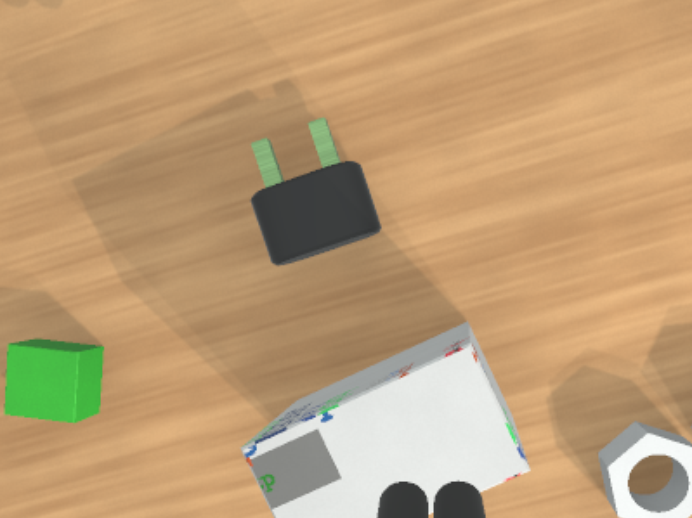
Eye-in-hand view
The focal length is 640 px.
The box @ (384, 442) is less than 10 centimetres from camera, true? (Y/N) N
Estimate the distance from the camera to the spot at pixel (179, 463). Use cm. 26 centimetres
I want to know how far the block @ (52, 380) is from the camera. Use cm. 25 centimetres
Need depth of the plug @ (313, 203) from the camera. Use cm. 23 centimetres
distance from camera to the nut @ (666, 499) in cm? 21 centimetres
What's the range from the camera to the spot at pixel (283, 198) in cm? 23 centimetres
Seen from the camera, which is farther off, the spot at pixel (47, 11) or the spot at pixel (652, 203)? The spot at pixel (47, 11)
